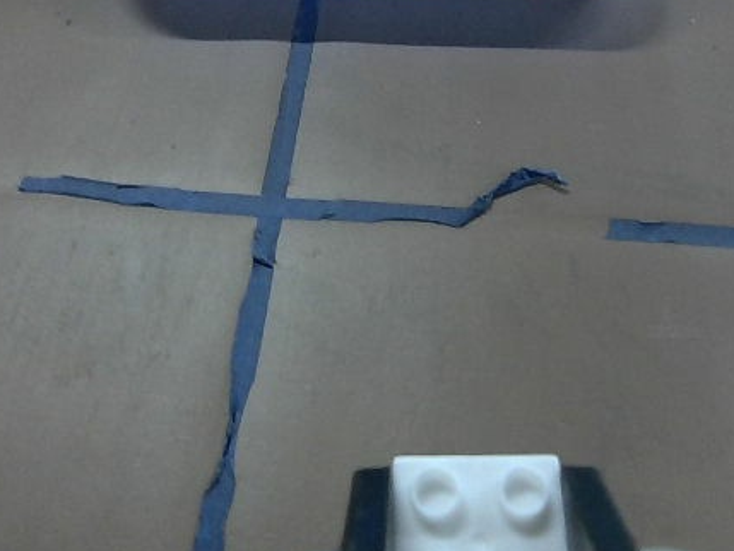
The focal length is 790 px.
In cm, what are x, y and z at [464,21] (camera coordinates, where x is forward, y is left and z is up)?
(36.9, -4.6, 12.1)

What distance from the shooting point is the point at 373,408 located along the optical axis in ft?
0.91

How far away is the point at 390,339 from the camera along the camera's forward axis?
0.953 ft

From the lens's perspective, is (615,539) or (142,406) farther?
(142,406)

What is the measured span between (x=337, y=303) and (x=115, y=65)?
0.525 ft

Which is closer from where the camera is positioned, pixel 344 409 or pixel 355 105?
pixel 344 409

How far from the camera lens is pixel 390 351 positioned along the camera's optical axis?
288 millimetres

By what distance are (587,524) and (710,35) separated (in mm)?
309

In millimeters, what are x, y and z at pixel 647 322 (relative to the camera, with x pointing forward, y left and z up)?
(290, -104, -18)

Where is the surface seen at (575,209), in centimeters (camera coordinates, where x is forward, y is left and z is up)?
(31.5, -8.5, 2.7)

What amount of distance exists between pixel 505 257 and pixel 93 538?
17.2 centimetres

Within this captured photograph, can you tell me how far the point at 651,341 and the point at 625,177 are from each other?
7.5 cm

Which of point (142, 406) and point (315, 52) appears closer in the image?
point (142, 406)

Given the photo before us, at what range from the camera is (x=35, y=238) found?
1.042 ft

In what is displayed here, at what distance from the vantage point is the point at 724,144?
329 millimetres

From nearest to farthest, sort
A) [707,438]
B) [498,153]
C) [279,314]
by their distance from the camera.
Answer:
[707,438]
[279,314]
[498,153]

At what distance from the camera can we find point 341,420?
277 millimetres

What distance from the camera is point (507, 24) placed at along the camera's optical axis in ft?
1.21

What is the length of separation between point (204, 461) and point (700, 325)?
18.3 cm

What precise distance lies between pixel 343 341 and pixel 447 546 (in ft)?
0.50

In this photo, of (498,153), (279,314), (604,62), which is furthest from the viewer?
(604,62)

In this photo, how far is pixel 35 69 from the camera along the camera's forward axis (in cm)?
36.2

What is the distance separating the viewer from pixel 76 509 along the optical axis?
26.6 cm
